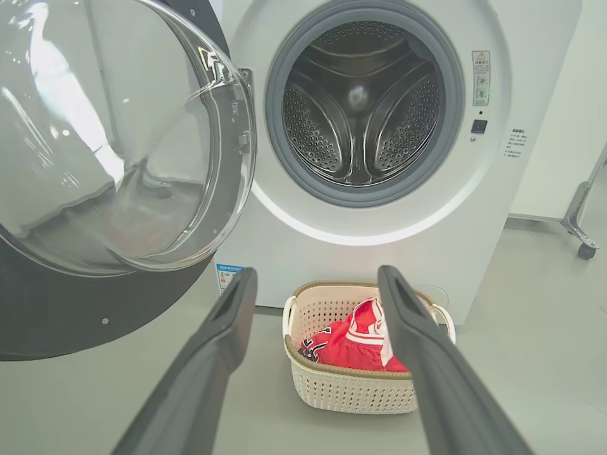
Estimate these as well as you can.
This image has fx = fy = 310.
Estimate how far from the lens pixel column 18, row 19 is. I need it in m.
0.200

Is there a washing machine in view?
Yes.

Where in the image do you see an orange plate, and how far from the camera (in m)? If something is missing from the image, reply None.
None

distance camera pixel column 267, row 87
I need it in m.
0.526

